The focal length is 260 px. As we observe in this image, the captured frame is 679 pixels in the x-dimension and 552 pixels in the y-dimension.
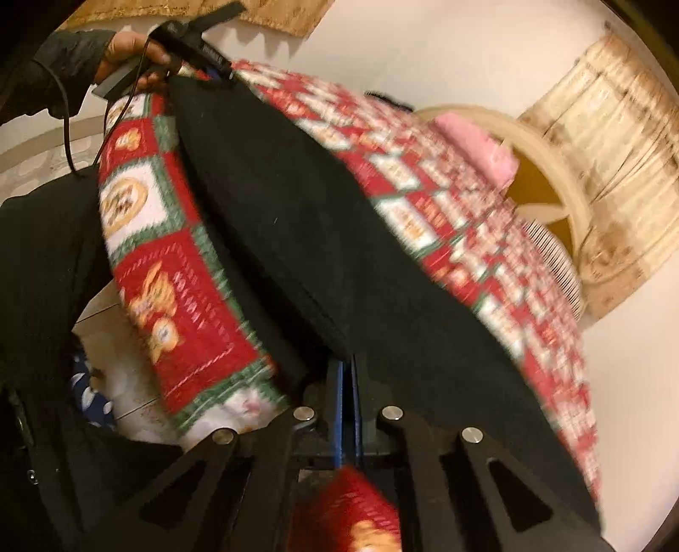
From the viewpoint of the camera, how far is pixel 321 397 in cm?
8.8

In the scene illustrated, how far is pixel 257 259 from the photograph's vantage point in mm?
139

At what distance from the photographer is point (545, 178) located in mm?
1197

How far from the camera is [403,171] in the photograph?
16.36 inches

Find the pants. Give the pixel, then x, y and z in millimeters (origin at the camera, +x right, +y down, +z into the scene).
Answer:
(318,221), at (-17, -53, 188)

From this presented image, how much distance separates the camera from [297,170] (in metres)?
0.211

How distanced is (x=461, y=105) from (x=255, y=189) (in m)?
1.975

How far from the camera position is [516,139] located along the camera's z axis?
1.226 meters

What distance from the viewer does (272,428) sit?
6.8 centimetres

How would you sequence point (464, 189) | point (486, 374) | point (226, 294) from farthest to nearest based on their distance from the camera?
point (464, 189) → point (486, 374) → point (226, 294)

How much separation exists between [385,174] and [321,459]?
1.278 feet

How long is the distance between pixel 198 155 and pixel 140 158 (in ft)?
0.210

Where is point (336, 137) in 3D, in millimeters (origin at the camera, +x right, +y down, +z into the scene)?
(-9, -250, 366)

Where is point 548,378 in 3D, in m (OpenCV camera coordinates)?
(0.304, 0.126, 0.280)

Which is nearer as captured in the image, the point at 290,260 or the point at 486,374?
the point at 290,260

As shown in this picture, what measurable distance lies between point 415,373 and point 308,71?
1921mm

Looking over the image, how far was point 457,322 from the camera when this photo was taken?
7.99 inches

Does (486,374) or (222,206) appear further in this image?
(486,374)
